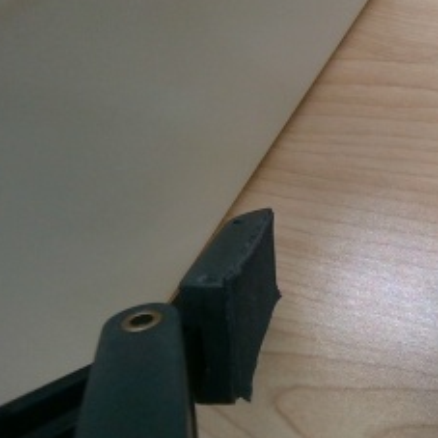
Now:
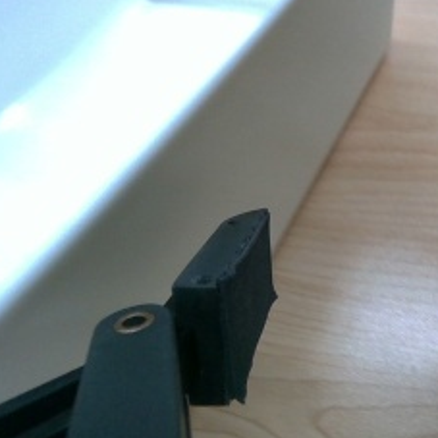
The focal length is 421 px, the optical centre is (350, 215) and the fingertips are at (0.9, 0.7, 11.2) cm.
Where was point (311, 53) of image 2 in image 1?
out of view
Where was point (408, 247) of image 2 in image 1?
[401, 199]
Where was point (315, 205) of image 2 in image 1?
[292, 145]
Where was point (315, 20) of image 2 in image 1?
out of view
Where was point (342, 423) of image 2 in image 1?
[307, 405]
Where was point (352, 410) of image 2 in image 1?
[320, 390]
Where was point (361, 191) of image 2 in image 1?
[349, 132]
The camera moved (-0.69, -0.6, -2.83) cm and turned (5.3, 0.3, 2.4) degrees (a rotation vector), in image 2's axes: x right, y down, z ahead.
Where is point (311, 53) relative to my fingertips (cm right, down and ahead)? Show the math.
In image 1: out of view, so can't triangulate
Depth by eye ≈ 15.6 cm
Right of the camera = (x - centre x) * depth / focal length = (311 - 350) * 15.6 / 421 = -1.4 cm
Down from the camera = (y - centre y) * depth / focal length = (53 - 215) * 15.6 / 421 = -6.0 cm
From the fingertips = (right, down, depth) - fingertips = (-1.4, -6.0, 15.6) - (0.9, 0.7, 11.2) = (-2.3, -6.7, 4.4) cm
Between the fingers? no
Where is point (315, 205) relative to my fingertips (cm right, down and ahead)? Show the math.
In image 1: (292, 145)
Lens distortion: small
Corrected for the turn = (292, 145) rotated by (-5.3, -0.3, -2.4) degrees = (288, 187)
Shift in x = 288 - 315 = -27 px
Pixels from centre = 288 - 350 = -62 px
Depth = (focal length * move right - pixels from centre * move ahead) / shift = (421 * (-0.69) - (-62) * (-2.83)) / (-27) = (-290.49 - 175.46) / (-27) = -465.95 / (-27) = 17.3 cm
Right of the camera = (x - centre x) * depth / focal length = (315 - 350) * 17.3 / 421 = -1.4 cm
Down from the camera = (y - centre y) * depth / focal length = (205 - 215) * 17.3 / 421 = -0.4 cm
From the fingertips = (right, down, depth) - fingertips = (-1.4, -0.4, 17.3) - (0.9, 0.7, 11.2) = (-2.3, -1.1, 6.1) cm
Between the fingers? no
